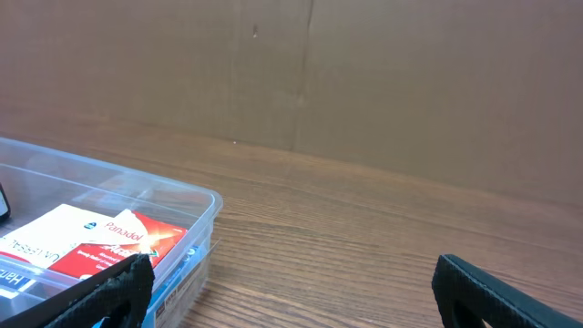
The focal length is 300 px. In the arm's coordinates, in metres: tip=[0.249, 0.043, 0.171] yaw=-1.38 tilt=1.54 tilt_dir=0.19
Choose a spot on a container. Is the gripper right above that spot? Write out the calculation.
Container: pixel (51, 178)
Spot straight below the gripper: below the picture
Offset right in the picture ≈ -0.261 m
Offset up in the picture ≈ 0.222 m
Picture right, in the arm's axes = (cos(yaw), sin(yaw)) = (cos(-1.38), sin(-1.38)) = (0.190, -0.982)
Picture up, in the arm's axes = (-sin(yaw), cos(yaw)) = (0.982, 0.190)
Move = offset right × picture right + offset up × picture up = -0.261 × (0.190, -0.982) + 0.222 × (0.982, 0.190) = (0.168, 0.298) m
Target = tip + move = (0.249, 0.043) + (0.168, 0.298) = (0.417, 0.341) m
Distance to move = √(0.168² + 0.298²) = 0.342 m
Lined up (within 0.02 m)? 0.342 ≥ 0.02, so no
